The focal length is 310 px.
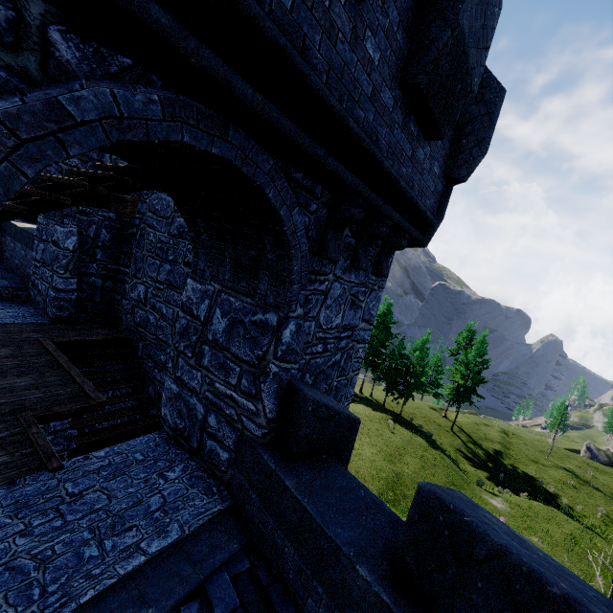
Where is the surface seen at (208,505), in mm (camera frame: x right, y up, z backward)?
(-1319, -2670, -4117)

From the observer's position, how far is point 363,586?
2658 mm

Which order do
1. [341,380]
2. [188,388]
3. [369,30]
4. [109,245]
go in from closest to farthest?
1. [369,30]
2. [188,388]
3. [341,380]
4. [109,245]

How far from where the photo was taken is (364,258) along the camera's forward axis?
16.3 ft

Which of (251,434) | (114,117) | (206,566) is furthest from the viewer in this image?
(251,434)

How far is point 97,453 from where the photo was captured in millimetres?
4531

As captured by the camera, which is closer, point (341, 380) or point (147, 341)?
point (341, 380)

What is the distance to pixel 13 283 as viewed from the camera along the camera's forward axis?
9.73 m

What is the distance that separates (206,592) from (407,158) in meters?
5.79

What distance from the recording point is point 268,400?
13.3ft

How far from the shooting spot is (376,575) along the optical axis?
2.70 metres

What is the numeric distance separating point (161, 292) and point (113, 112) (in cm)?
714

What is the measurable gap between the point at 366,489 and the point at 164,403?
363cm

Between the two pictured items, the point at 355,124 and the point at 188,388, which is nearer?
the point at 355,124

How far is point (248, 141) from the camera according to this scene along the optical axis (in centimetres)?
266

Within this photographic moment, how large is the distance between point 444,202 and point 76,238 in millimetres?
9374

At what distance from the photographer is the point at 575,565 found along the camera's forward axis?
19.1 meters

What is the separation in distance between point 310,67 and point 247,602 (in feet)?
16.7

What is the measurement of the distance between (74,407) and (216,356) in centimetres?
294

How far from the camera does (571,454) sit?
41125mm

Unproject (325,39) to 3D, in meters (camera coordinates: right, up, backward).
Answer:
(0.15, 2.16, -2.48)

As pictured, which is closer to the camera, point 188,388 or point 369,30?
point 369,30

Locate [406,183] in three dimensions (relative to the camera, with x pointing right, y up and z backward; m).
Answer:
(1.51, 1.85, -4.61)
